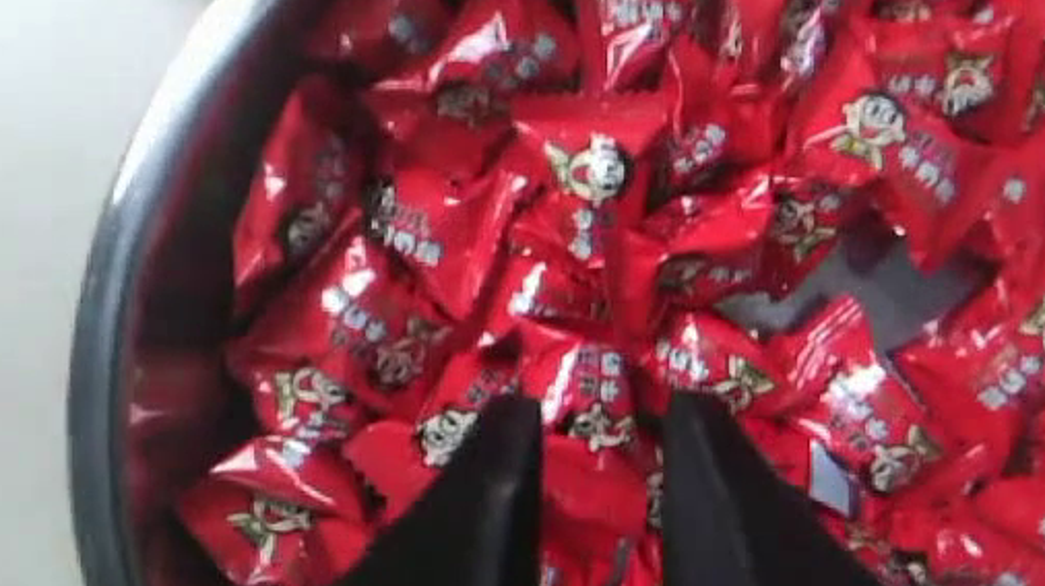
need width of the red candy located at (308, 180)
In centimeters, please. 1.7 centimeters
